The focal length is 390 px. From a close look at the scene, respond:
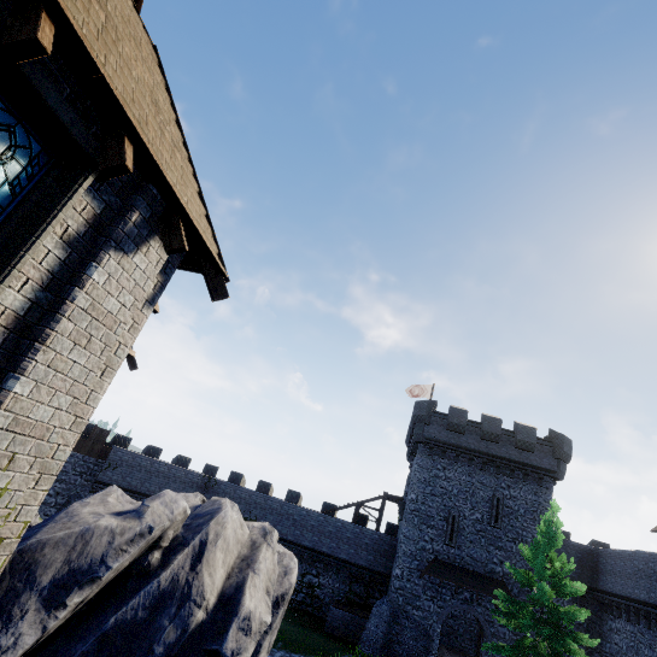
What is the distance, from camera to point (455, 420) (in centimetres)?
2950

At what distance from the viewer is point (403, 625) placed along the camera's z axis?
24867 mm

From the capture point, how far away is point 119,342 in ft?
18.9

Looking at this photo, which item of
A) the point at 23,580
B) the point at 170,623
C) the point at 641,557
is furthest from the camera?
the point at 641,557

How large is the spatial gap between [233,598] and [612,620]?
99.7ft

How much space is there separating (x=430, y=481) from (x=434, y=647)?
9.80 m

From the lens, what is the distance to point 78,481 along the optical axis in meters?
29.2

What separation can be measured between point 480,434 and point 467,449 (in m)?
1.55

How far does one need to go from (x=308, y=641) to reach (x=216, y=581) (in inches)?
826

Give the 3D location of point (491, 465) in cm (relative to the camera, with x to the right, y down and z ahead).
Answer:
(1235, 1032, 2859)

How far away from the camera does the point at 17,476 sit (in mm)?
4505

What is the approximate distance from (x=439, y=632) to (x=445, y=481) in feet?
29.8

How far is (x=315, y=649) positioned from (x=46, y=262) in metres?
25.5

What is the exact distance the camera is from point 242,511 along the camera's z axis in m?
32.3

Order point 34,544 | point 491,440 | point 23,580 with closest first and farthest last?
point 23,580
point 34,544
point 491,440

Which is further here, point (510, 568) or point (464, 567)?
point (464, 567)

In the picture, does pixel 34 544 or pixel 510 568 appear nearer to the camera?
pixel 34 544

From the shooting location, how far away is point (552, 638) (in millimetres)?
16553

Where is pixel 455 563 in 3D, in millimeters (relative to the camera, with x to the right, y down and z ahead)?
(8743, 16052, 26114)

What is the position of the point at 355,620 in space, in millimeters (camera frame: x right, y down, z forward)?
(1905, 19915, 26433)

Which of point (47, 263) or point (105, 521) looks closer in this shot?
point (47, 263)

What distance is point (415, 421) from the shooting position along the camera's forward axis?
101 ft

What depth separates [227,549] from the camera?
7.06 metres
